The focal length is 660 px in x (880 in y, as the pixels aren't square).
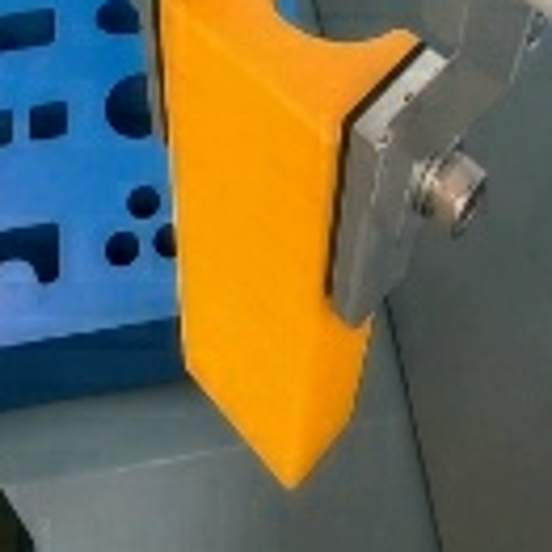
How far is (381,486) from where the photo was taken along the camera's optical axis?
352 millimetres

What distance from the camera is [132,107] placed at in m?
0.426

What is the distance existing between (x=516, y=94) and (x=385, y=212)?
280 millimetres

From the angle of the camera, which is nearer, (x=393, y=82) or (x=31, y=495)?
(x=393, y=82)

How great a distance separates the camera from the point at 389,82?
11.7cm

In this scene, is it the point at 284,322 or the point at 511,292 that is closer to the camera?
the point at 284,322

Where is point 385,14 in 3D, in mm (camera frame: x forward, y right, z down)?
(457, 74, -133)

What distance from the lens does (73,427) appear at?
36.0 cm

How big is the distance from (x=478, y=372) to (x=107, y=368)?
19.5cm

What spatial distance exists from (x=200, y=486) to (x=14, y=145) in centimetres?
18.7

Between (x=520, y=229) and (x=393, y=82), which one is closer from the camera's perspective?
(x=393, y=82)

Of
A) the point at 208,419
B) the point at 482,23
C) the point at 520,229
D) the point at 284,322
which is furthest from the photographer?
the point at 208,419

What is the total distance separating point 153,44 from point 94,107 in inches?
11.20

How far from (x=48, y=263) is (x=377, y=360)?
0.196 m

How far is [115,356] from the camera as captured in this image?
0.349 meters

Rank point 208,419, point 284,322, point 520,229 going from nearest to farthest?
point 284,322
point 520,229
point 208,419

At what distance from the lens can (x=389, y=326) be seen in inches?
15.62

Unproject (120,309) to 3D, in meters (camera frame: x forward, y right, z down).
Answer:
(0.336, -0.081, 0.013)

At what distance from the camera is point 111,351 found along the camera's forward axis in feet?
1.131

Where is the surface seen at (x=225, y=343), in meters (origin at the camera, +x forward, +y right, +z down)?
(0.168, -0.013, 0.013)

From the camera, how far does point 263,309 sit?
148 millimetres

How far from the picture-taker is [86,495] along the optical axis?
0.343 m

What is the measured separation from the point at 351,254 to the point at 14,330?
0.256 m
